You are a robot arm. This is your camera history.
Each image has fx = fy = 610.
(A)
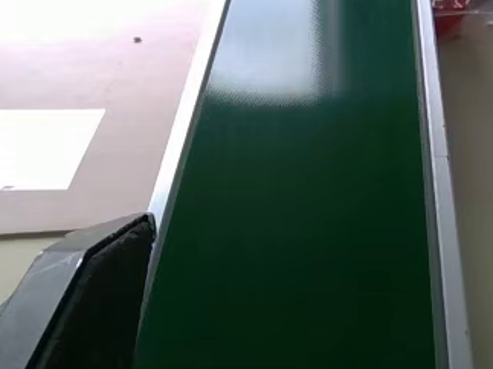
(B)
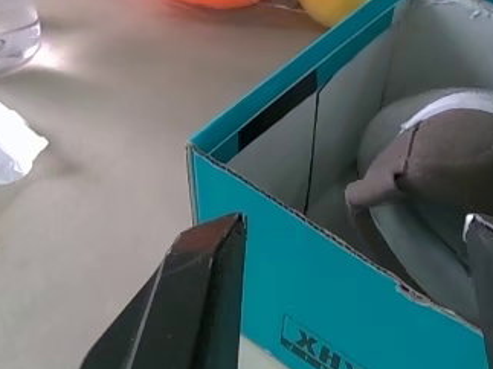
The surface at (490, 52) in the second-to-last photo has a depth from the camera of 316 mm.
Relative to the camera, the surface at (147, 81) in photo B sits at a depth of 309 mm.
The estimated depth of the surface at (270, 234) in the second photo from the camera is 158 mm.
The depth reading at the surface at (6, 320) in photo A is 68 mm.
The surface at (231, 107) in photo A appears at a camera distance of 191 mm.
